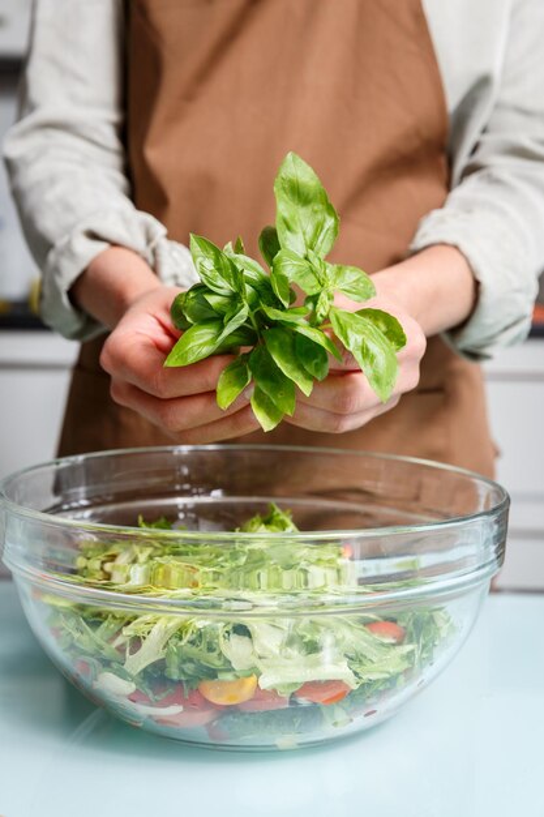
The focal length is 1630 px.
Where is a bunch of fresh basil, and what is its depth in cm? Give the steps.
Pixel: (272, 309)
Edges: (266, 430), (300, 158)
Size in the image = √((300 - 266)² + (430 - 158)²) = 274 px
Actual size ≈ 13.5 cm
Distance from the camera = focal length · actual size / size in the image = 1630 · 13.5 / 274 = 80.3 cm
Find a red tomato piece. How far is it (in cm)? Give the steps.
Pixel: (189, 718)
Edges: (155, 722), (218, 713)
Size in the image = √((218 - 155)² + (722 - 713)²) = 64 px
Actual size ≈ 3.1 cm
Distance from the camera = focal length · actual size / size in the image = 1630 · 3.1 / 64 = 79.0 cm
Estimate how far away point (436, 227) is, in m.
1.12
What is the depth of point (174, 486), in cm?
105.3
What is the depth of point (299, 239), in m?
0.81
